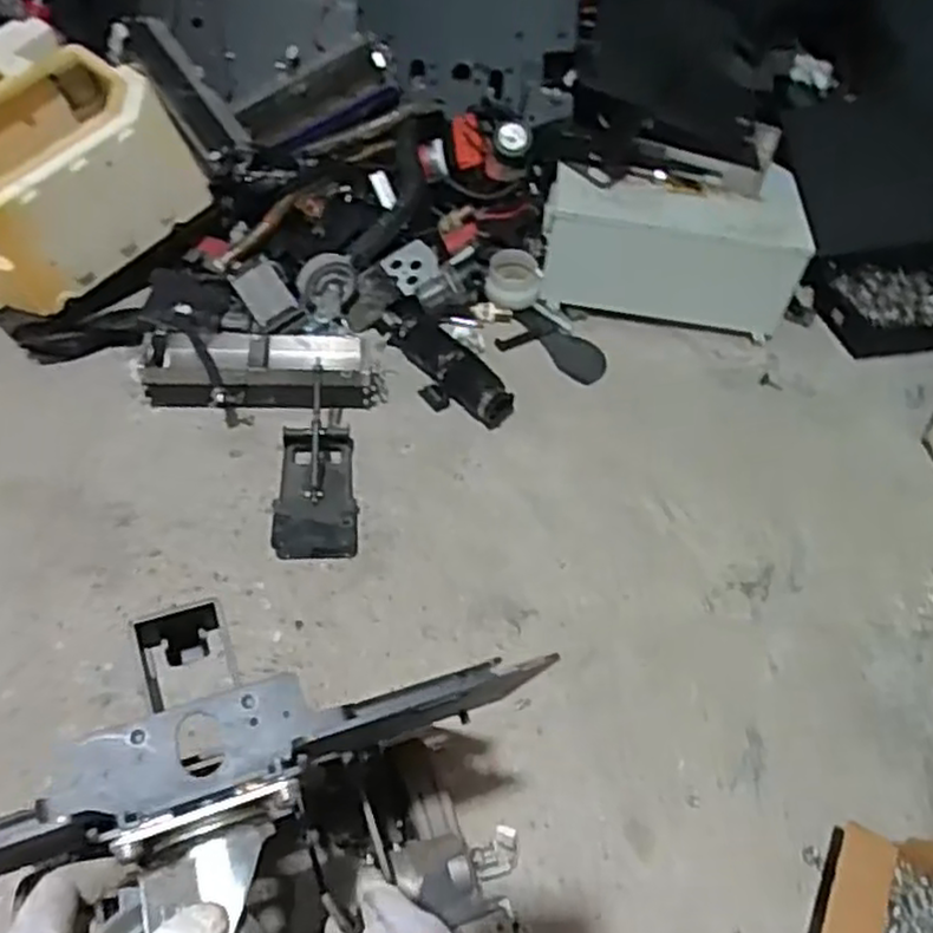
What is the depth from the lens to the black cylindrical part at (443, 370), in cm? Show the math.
Edges: (389, 311), (502, 424)
Actual size across the view ~ 25.9 cm
Apparent size = sqrt((502 - 389)**2 + (424 - 311)**2) = 160 px
Focal length ~ 830 px
Distance = focal length * actual size / apparent size = 830 * 25.9 / 160 = 134.4 cm
